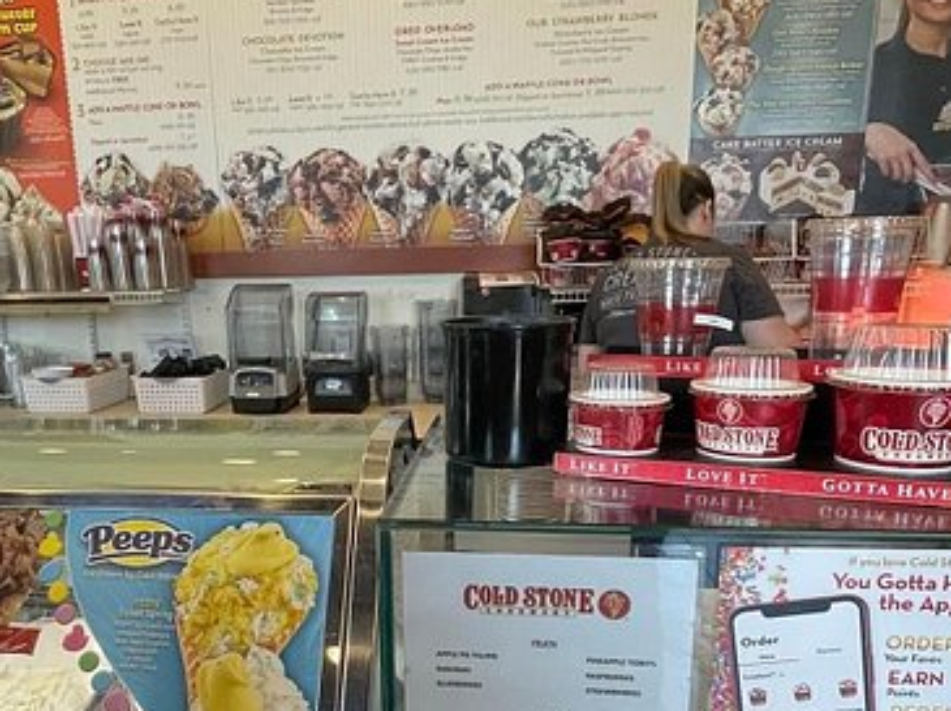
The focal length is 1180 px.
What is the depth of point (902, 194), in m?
3.66
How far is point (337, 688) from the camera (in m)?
1.08
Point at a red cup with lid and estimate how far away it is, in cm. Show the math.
Position in the image: (905, 399)
Edge pixels: (866, 470), (944, 326)
Apparent span = sqrt((944 - 866)^2 + (470 - 326)^2) = 164 px
Real span ≈ 14.4 cm
Distance = focal length * real span / apparent span = 1180 * 14.4 / 164 = 103.6 cm
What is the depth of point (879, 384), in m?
1.03
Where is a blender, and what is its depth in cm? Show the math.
Position in the image: (261, 350)
Edge pixels: (256, 285), (267, 412)
Apparent span = sqrt((267 - 256)^2 + (412 - 285)^2) = 127 px
Real span ≈ 43.6 cm
Distance = focal length * real span / apparent span = 1180 * 43.6 / 127 = 405.1 cm
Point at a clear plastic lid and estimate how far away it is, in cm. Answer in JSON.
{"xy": [910, 358], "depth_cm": 104.8}
